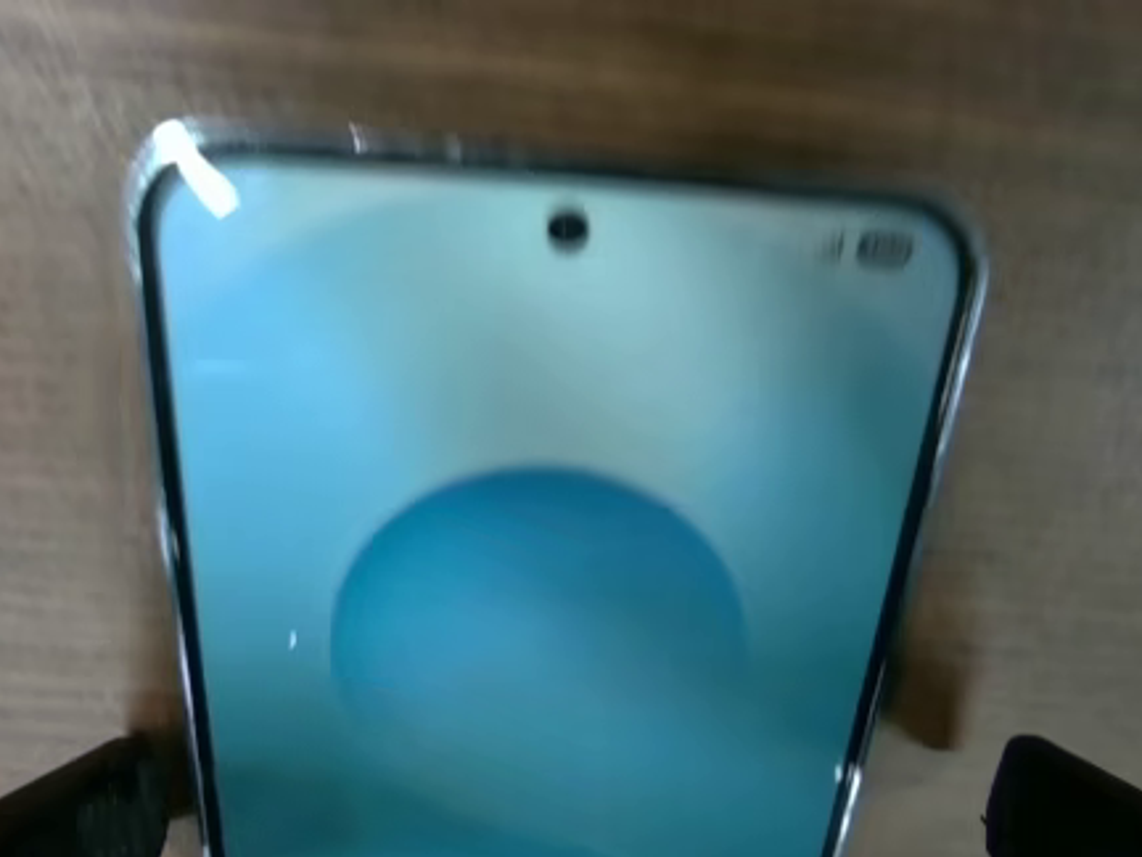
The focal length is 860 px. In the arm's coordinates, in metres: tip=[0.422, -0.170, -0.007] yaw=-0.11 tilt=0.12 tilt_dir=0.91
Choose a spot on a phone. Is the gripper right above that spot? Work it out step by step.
Phone: at (551, 387)
Where the gripper would land: (576, 781)
Offset right in the image ≈ -0.003 m
Offset up in the image ≈ 0.046 m
Image right, in the arm's axes = (cos(yaw), sin(yaw)) = (cos(-0.11), sin(-0.11)) = (0.994, -0.110)
Image up, in the arm's axes = (-sin(yaw), cos(yaw)) = (0.110, 0.994)
Move = offset right × image right + offset up × image up = -0.003 × (0.994, -0.110) + 0.046 × (0.110, 0.994) = (0.002, 0.046) m
New position = tip + move = (0.422, -0.170) + (0.002, 0.046) = (0.424, -0.124) m
Distance to move = √(0.002² + 0.046²) = 0.046 m
Lined up (within 0.02 m)? 0.046 ≥ 0.02, so no
